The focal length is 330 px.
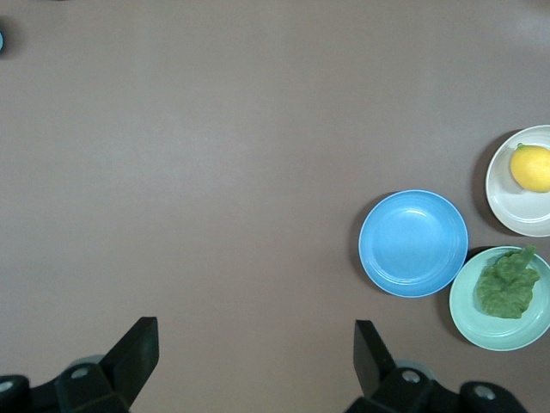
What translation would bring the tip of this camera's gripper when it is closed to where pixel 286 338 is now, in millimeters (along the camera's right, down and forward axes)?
(28, 188, 486)

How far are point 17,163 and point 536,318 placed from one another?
102.9 centimetres

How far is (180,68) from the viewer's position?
611 mm

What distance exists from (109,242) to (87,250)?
0.05 metres

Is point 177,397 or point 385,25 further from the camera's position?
point 177,397

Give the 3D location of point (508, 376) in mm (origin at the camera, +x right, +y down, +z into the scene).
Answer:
(448, 322, 641)

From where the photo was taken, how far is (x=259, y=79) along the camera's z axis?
609 millimetres

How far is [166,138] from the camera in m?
0.62

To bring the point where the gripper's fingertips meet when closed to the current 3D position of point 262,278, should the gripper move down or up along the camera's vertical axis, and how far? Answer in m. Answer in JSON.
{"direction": "down", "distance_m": 0.068}

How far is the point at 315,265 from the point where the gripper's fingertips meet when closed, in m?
0.48

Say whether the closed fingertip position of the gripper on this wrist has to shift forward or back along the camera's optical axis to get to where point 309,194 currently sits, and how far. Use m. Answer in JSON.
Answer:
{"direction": "forward", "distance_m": 0.460}

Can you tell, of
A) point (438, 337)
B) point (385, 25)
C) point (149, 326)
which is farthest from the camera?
point (438, 337)

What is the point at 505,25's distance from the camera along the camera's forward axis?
0.59 m

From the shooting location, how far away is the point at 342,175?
0.62 metres

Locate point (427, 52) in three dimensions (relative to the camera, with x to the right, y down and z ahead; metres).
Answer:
(0.271, -0.284, 0.597)

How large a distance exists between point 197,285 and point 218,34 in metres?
0.47

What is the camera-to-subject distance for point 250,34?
1.978ft

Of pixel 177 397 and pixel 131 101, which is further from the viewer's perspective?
pixel 177 397

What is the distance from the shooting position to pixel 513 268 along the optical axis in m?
0.60

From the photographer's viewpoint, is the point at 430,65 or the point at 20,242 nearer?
the point at 430,65

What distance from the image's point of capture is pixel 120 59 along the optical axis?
61.3 cm

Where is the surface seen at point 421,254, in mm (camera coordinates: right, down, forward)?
(268, 82, 619)

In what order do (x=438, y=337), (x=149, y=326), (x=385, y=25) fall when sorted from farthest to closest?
1. (x=438, y=337)
2. (x=385, y=25)
3. (x=149, y=326)

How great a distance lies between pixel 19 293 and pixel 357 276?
0.67 m

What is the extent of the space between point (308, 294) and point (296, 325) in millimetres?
66

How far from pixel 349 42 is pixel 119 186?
50.3cm

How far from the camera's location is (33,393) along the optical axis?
101 mm
